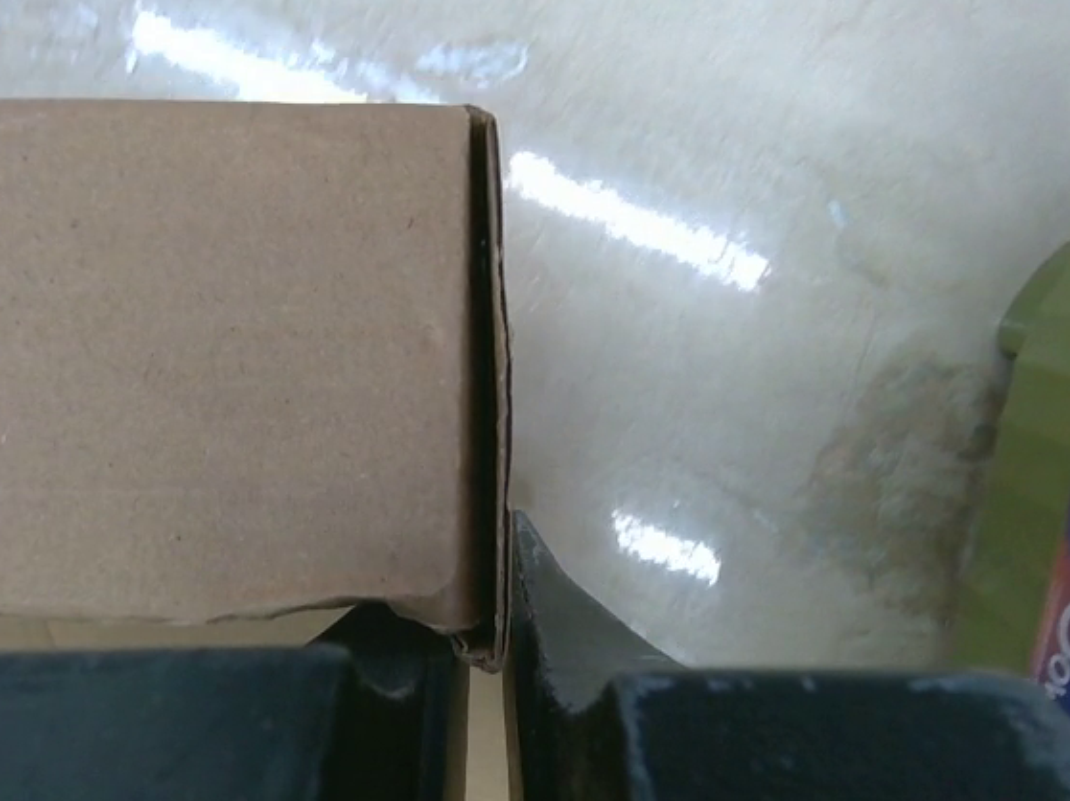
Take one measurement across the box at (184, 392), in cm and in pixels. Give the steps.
Real size: about 5.7 cm
Edges: (181, 621), (189, 102)
Size in the image = sqrt((189 - 181)^2 + (621 - 102)^2) = 519 px
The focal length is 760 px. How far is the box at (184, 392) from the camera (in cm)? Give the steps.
Distance from the camera = focal length * real size / size in the image = 760 * 5.7 / 519 = 8.3 cm
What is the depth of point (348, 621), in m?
0.087
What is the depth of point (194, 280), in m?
0.081
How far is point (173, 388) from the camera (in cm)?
7.9
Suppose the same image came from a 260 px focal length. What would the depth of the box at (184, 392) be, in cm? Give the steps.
Distance from the camera = focal length * real size / size in the image = 260 * 5.7 / 519 = 2.9 cm
